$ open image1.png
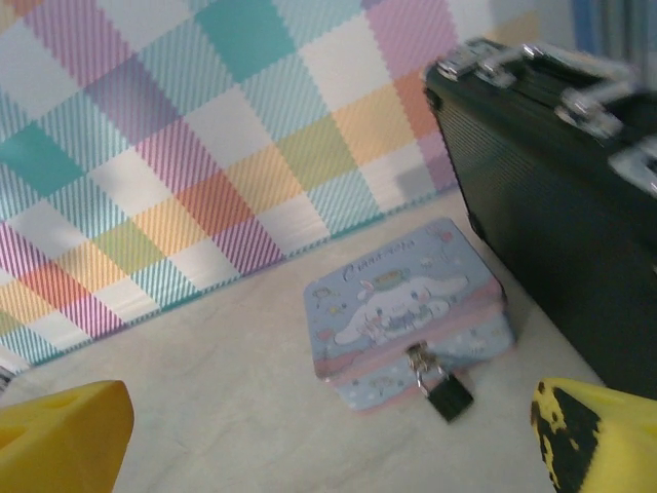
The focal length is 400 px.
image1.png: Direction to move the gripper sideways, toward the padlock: right.
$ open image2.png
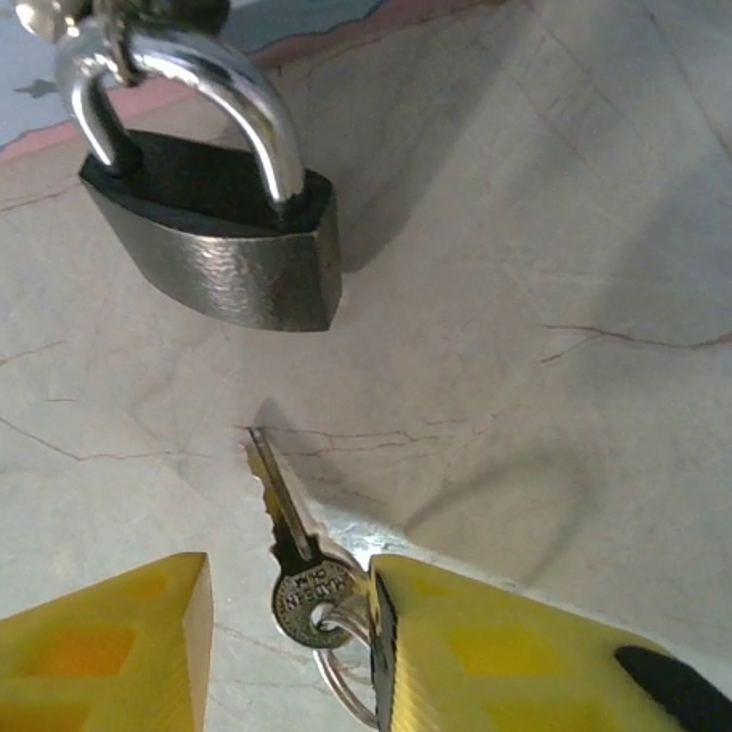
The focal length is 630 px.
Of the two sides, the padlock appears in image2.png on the left.
